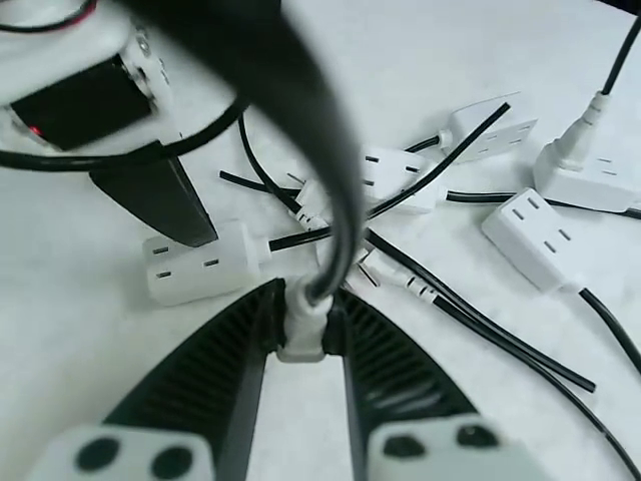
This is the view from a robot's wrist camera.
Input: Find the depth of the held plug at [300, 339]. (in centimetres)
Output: 12.2 cm
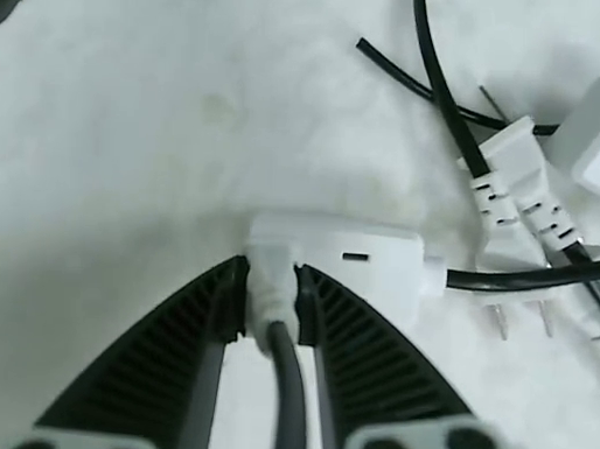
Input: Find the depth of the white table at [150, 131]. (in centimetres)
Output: 15.5 cm
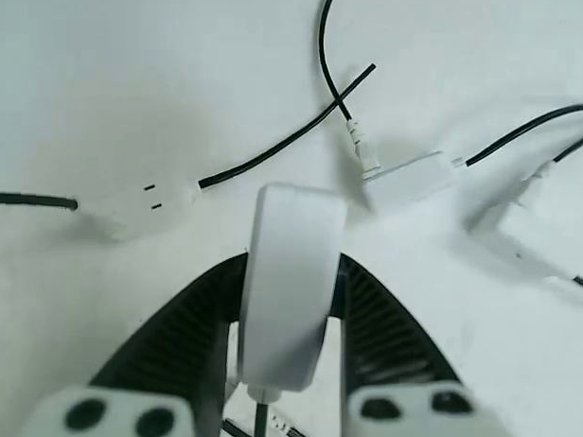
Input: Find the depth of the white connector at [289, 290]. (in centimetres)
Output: 11.5 cm
